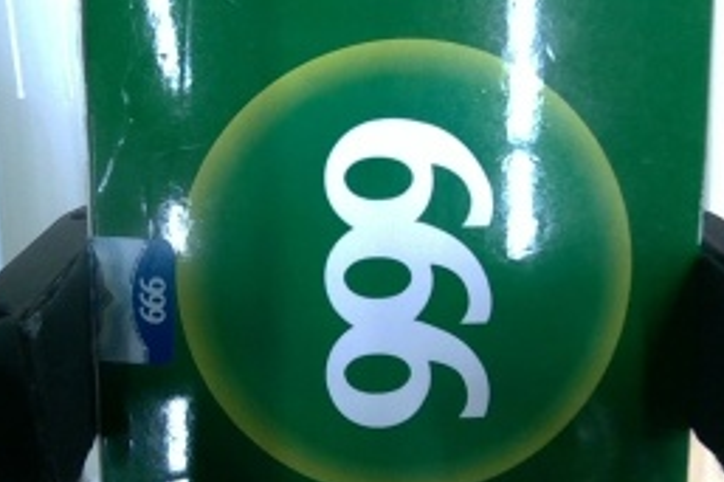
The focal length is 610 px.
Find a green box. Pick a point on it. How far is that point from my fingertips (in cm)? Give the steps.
Where the fingertips would meet: at (379, 244), depth ≈ 11.2 cm
Green box: at (395, 80), depth ≈ 7.2 cm
Ahead = object depth - fingertip depth = 7.2 - 11.2 = -4.0 cm
Right of the fingertips ≈ -0.1 cm
Down from the fingertips ≈ -2.2 cm
Distance = √(ahead² + right² + down²) = √((-4.0)² + (-0.1)² + (-2.2)²) = 4.6 cm
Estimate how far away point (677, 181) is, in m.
0.075
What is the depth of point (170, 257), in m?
0.074
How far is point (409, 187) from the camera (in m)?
0.073
